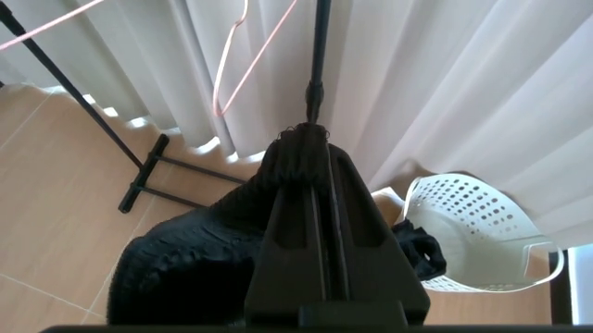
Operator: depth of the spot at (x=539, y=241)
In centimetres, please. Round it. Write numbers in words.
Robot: ninety-four centimetres
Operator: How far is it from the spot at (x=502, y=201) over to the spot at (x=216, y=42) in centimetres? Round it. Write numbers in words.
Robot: one hundred two centimetres
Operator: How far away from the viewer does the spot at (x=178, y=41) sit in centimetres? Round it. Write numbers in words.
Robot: eighty-six centimetres
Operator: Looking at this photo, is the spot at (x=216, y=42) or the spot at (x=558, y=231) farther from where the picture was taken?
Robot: the spot at (x=558, y=231)
